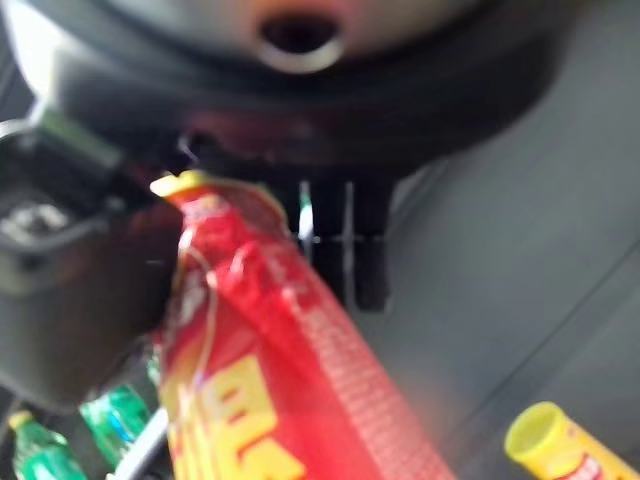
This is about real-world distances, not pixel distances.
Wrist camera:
The spot at pixel (282, 383) lies at a distance from the spot at pixel (457, 453) of about 47.9 cm.
Seen from the camera, the spot at pixel (457, 453) lies at a depth of 41.3 cm.
The spot at pixel (493, 458) has a depth from the camera of 39.4 cm.
Looking through the camera, the spot at pixel (435, 247) is about 44.4 cm away.
Judging by eye, the spot at pixel (282, 383) is 5.7 cm from the camera.
The spot at pixel (564, 320) has a depth from the camera of 37.1 cm.
Between the spot at pixel (364, 373) and the spot at pixel (436, 180), the one lying at greater depth is the spot at pixel (436, 180).
